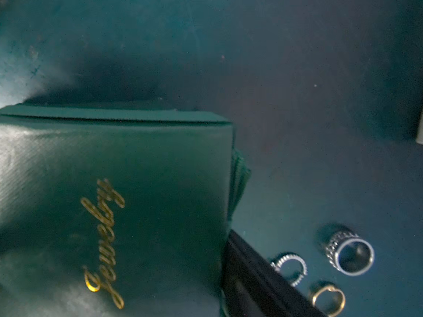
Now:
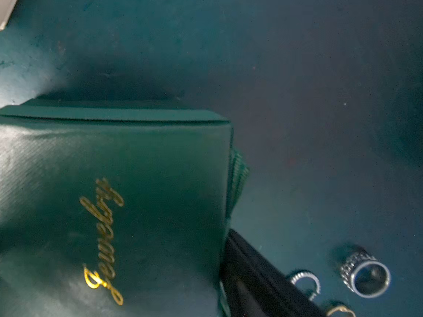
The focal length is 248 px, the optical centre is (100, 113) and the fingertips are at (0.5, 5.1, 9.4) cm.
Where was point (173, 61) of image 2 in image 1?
[144, 58]
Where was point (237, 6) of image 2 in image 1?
out of view
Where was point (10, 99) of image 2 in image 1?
out of view
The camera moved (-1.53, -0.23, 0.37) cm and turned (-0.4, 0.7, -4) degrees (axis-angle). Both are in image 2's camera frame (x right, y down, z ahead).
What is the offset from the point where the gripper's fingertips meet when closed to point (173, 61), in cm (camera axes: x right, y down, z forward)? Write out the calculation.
Same point in image 1: (144, 58)
Lens distortion: small
Corrected for the turn = (144, 58) rotated by (0.4, -0.7, 4) degrees = (145, 59)
Parallax in x = 145 - 173 = -28 px
Pixels from centre = 145 - 100 = 45 px
Depth = (focal length · move right - pixels from centre · move ahead) / parallax = (248 · (-1.53) - 45 · 0.37) / (-28) = (-379.44 - 16.65) / (-28) = -396.09 / (-28) = 14.1 cm
Right of the camera ≈ 4.2 cm
Down from the camera ≈ -2.7 cm
Offset = (right, down, depth) - fingertips = (4.2, -2.7, 14.1) - (0.5, 5.1, 9.4) = (3.7, -7.8, 4.7) cm
If I closed now, would that point be between the fingertips? no
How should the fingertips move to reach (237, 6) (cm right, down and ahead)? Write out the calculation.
Same point in image 1: out of view, so can't triangulate
Depth ≈ 13.1 cm
Right of the camera ≈ 7.2 cm
Down from the camera ≈ -5.2 cm
Offset = (right, down, depth) - fingertips = (7.2, -5.2, 13.1) - (0.5, 5.1, 9.4) = (6.7, -10.3, 3.7) cm
If I closed now, would that point be between the fingertips? no
